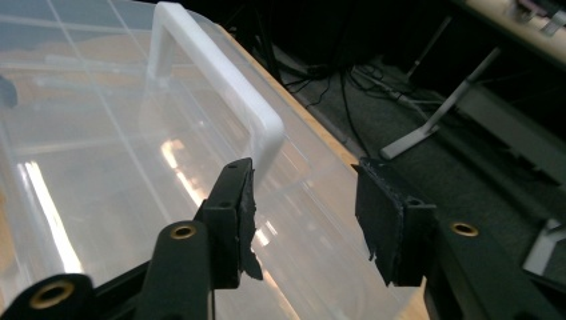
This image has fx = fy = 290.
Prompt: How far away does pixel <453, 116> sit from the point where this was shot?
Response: Around 6.1 feet.

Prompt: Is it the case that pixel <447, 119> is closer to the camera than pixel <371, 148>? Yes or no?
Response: No.

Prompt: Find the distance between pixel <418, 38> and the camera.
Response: I'd say 6.0 feet.

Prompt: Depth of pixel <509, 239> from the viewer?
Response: 4.4 feet from the camera.

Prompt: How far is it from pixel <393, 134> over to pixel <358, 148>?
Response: Somewhere around 0.9 feet.

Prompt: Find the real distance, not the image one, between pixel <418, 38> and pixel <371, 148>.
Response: 3.0 feet or so.

